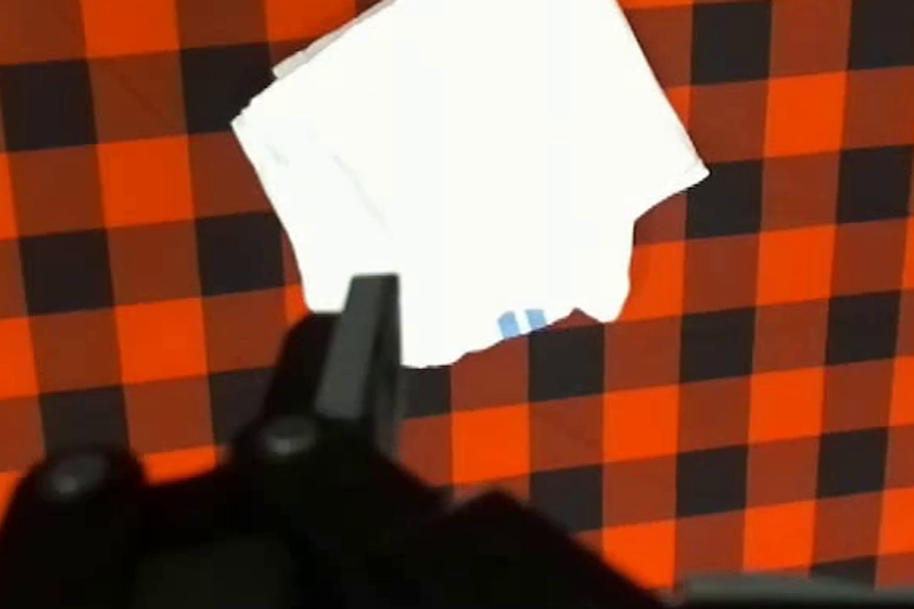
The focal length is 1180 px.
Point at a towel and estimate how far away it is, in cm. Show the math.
Location: (464, 140)
Endpoints: (295, 258), (649, 70)
Apparent size = √((649 - 295)² + (258 - 70)²) = 401 px
Actual size ≈ 19.5 cm
Depth = focal length × actual size / apparent size = 1180 × 19.5 / 401 = 57.4 cm
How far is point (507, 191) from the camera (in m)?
0.578
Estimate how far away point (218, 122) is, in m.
0.552
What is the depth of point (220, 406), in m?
0.587
